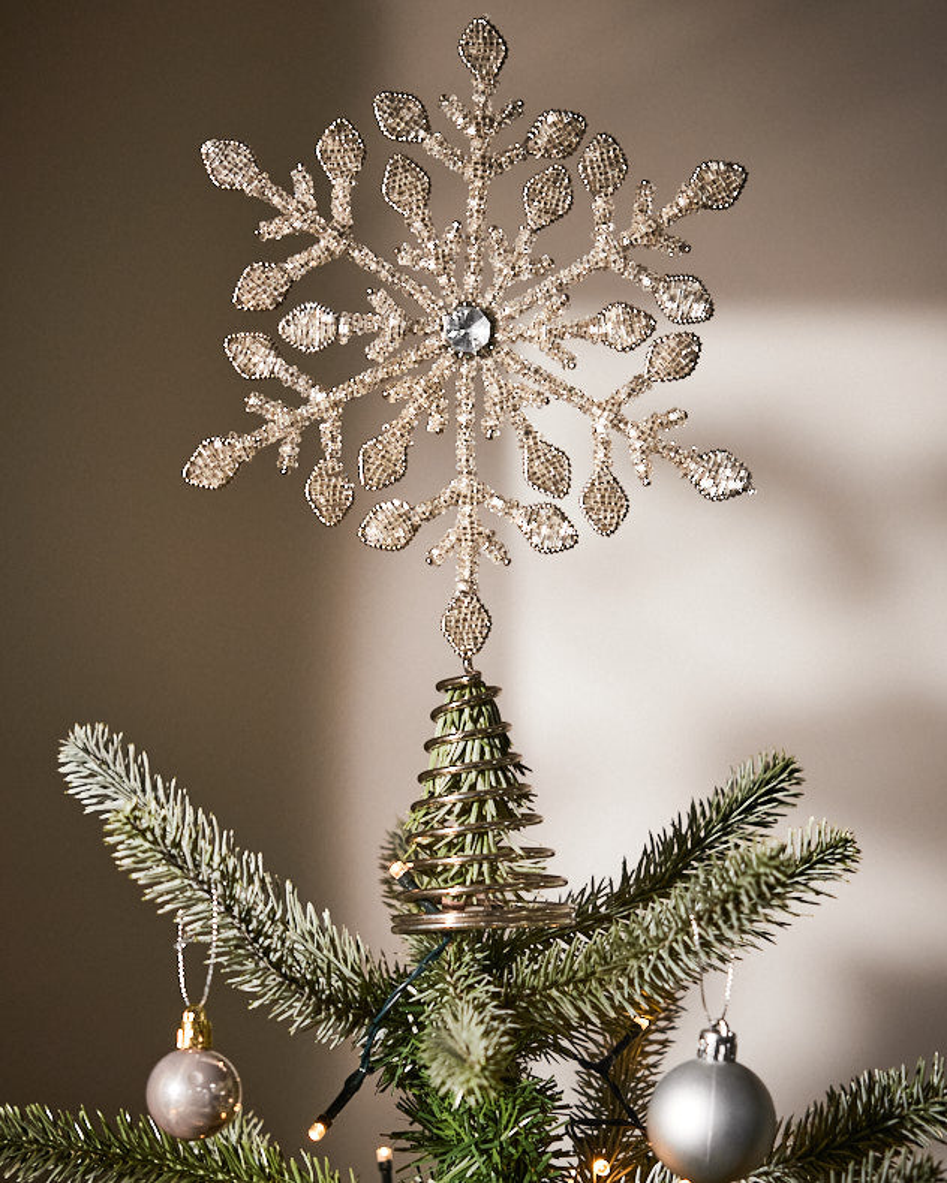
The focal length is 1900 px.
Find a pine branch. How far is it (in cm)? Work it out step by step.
Pixel: (670, 938)
Edge pixels: (520, 1016), (853, 842)
Apparent span = √((853 − 520)² + (1016 − 842)²) = 376 px
Real span ≈ 13.9 cm
Depth = focal length × real span / apparent span = 1900 × 13.9 / 376 = 70.2 cm
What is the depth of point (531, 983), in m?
0.72
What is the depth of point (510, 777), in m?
0.72
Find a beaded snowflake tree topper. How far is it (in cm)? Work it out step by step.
Pixel: (472, 328)
Edge pixels: (450, 643), (499, 36)
Apparent span = √((499 − 450)² + (643 − 36)²) = 609 px
Real span ≈ 24.3 cm
Depth = focal length × real span / apparent span = 1900 × 24.3 / 609 = 75.8 cm
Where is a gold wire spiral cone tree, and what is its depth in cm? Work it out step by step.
Pixel: (474, 824)
Edge pixels: (462, 674), (480, 926)
Apparent span = √((480 − 462)² + (926 − 674)²) = 253 px
Real span ≈ 9.6 cm
Depth = focal length × real span / apparent span = 1900 × 9.6 / 253 = 72.1 cm
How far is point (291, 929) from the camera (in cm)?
74.0
